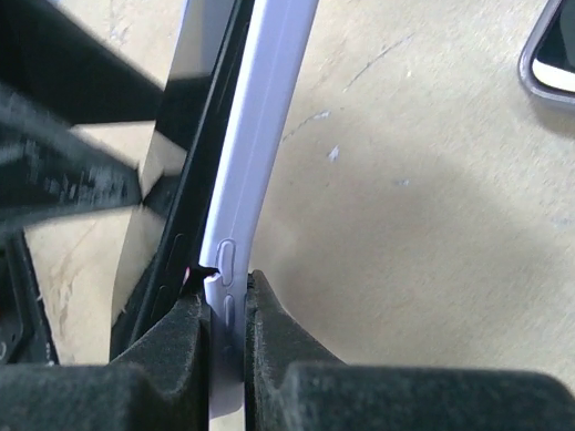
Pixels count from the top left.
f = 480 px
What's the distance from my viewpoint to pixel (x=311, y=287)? Its depth is about 20.1 centimeters.
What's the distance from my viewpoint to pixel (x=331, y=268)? Its depth is about 19.7 centimeters.
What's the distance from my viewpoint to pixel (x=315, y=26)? Its depth is about 24.1 centimeters.
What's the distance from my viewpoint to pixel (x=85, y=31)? Its depth is about 18.5 centimeters.
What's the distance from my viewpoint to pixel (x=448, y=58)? Its depth is about 19.0 centimeters.
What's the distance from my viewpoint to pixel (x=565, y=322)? Its depth is about 14.3 centimeters.
